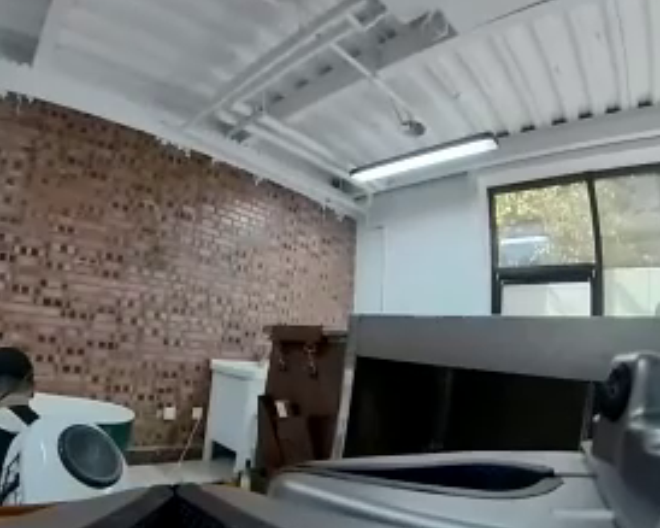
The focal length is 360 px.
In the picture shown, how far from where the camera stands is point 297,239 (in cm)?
359.3

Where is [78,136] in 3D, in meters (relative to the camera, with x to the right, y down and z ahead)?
(-1.568, -0.926, 1.973)

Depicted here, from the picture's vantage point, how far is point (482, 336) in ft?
1.860

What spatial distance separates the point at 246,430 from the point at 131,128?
233.8 cm

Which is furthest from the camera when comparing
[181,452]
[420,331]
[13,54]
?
[181,452]

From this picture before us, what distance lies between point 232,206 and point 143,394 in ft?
5.524

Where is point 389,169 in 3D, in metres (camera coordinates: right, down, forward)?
(0.501, -0.764, 3.191)

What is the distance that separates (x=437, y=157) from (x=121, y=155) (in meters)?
2.345

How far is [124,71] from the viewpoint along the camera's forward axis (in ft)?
7.487

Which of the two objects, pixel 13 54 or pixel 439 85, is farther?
pixel 439 85

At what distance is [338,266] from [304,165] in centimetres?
111.0

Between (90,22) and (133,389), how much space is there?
8.234 ft

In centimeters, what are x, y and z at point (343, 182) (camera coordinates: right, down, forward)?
(16.6, -90.7, 427.0)

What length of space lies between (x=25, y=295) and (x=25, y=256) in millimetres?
243

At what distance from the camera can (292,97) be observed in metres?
2.825

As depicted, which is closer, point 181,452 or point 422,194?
point 181,452

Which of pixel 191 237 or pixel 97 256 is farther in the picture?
pixel 191 237

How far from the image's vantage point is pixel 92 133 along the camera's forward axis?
205.9 cm

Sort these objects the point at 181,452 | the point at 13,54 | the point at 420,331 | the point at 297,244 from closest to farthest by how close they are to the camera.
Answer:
the point at 420,331, the point at 13,54, the point at 181,452, the point at 297,244

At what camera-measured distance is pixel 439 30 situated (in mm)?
1832

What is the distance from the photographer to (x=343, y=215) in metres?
4.242

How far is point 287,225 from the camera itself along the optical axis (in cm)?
349.9

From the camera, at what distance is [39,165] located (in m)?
1.744
